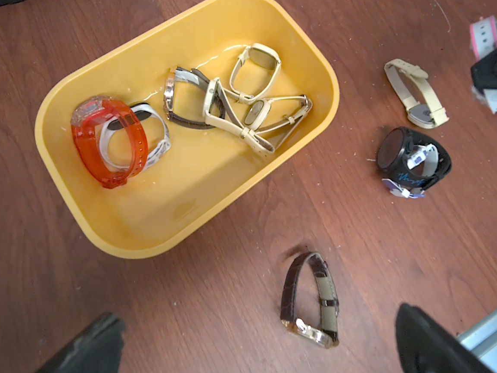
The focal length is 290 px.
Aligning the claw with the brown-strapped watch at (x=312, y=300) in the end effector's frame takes 45 mm to the right and 154 mm down.
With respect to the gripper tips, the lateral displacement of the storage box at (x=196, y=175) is 69 mm to the left.
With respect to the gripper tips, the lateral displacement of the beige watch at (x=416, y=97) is 181 mm to the right.
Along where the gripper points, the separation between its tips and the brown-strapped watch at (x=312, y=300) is 122 mm.
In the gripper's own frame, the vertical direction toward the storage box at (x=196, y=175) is down.
